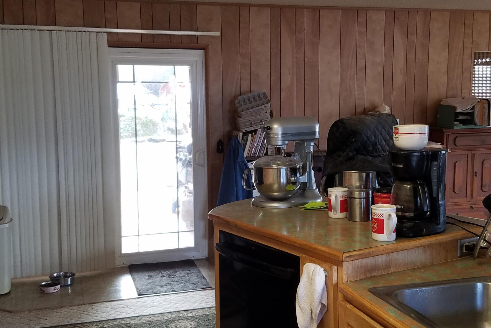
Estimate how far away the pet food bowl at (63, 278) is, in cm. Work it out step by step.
Opposite edges: (48, 276), (75, 275)
Real size ≈ 22.6 cm
Size in pixels = √((75 − 48)² + (276 − 275)²) = 27 px
Focal length ≈ 620 px
Depth = focal length × real size / size in pixels = 620 × 22.6 / 27 = 519.0 cm
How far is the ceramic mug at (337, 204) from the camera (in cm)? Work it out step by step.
Opposite edges: (337, 187), (337, 218)
Real size ≈ 13.3 cm
Size in pixels = 218 − 187 = 31 px
Depth = focal length × real size / size in pixels = 620 × 13.3 / 31 = 266.0 cm
